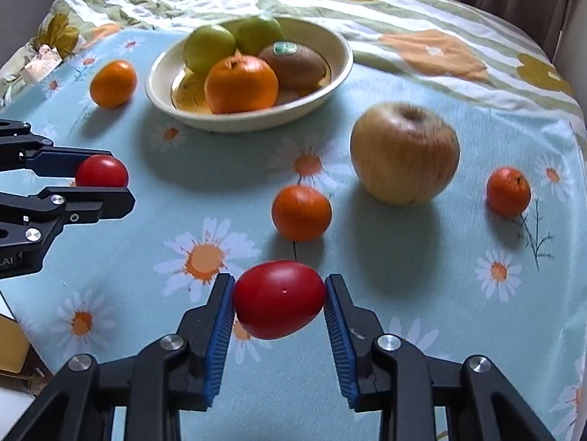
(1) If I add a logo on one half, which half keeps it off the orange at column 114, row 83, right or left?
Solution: Right.
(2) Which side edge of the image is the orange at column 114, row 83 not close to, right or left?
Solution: Right.
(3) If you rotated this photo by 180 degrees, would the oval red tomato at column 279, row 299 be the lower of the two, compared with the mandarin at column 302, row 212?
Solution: No.
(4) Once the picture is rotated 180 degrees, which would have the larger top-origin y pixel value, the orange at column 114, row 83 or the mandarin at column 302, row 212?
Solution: The orange.
